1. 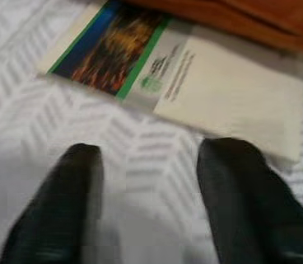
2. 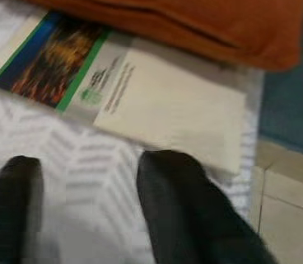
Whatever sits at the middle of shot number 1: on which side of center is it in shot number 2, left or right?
left
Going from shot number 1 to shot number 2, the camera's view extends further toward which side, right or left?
right
